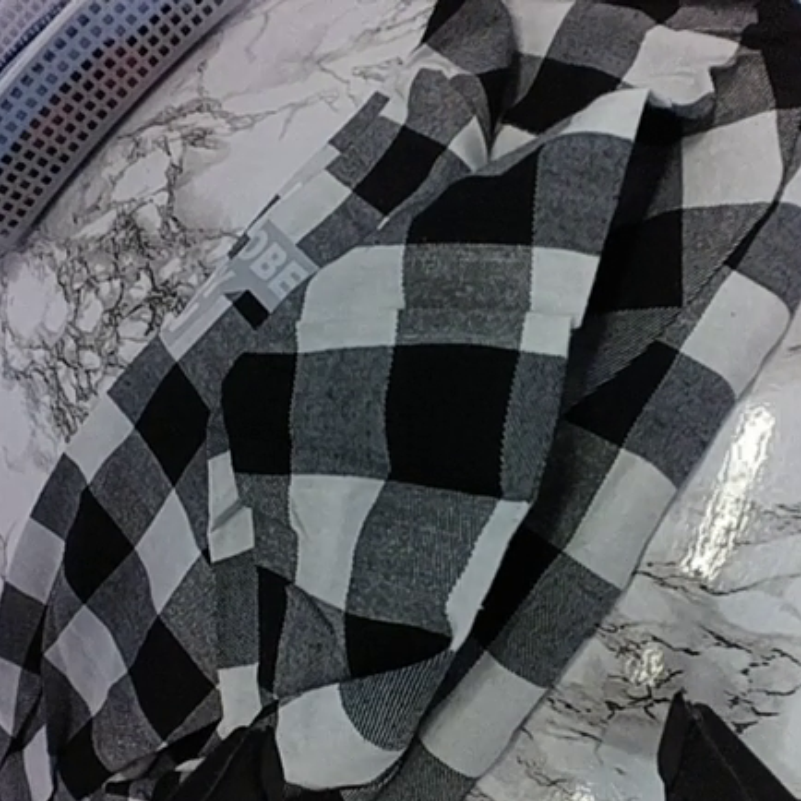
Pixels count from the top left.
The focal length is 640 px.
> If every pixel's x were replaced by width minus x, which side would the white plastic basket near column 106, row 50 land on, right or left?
Right
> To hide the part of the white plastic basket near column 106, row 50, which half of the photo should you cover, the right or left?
Left
